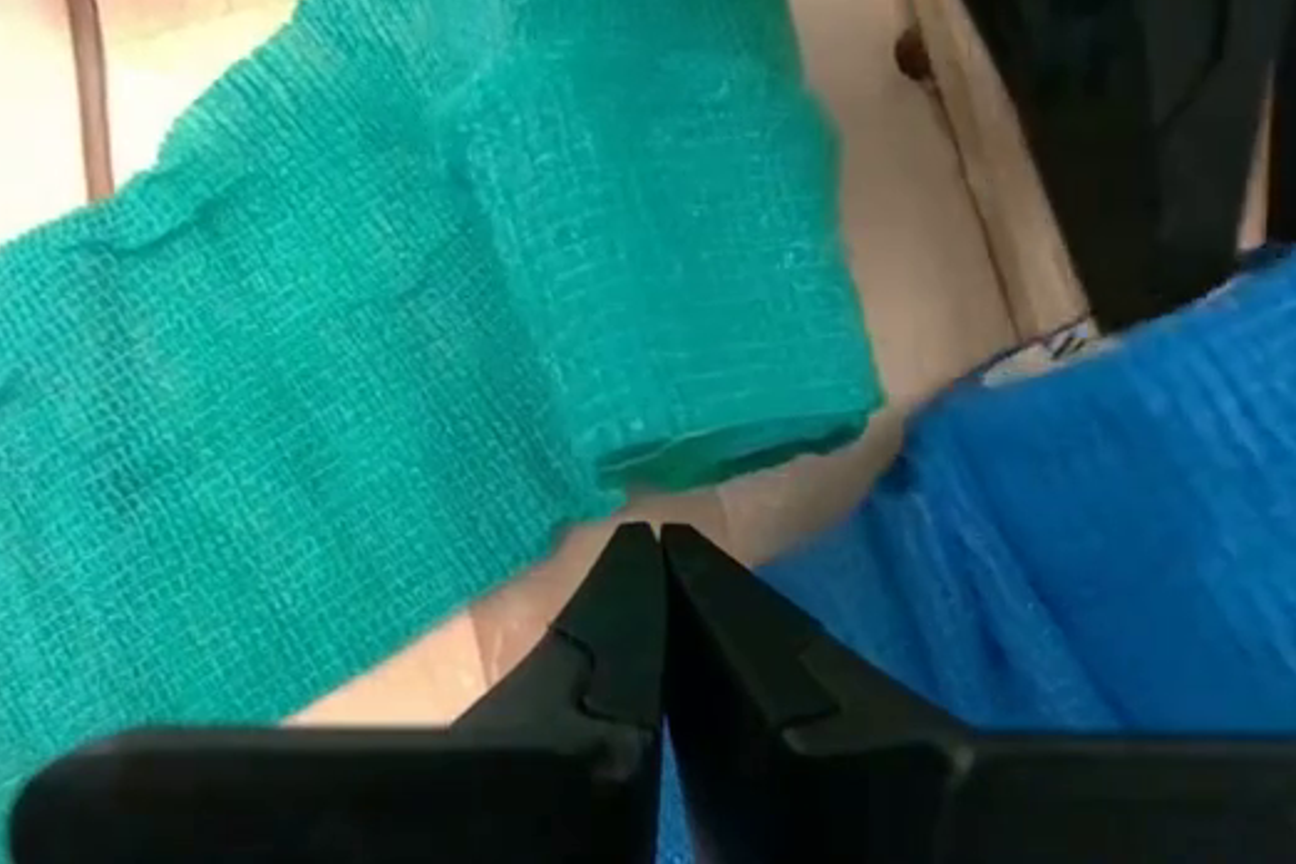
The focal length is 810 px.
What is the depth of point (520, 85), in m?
0.101
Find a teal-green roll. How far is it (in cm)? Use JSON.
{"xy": [666, 279], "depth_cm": 9.9}
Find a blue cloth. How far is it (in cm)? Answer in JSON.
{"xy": [1138, 480], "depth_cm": 8.7}
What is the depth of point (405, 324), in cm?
13.4
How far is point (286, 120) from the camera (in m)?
0.139
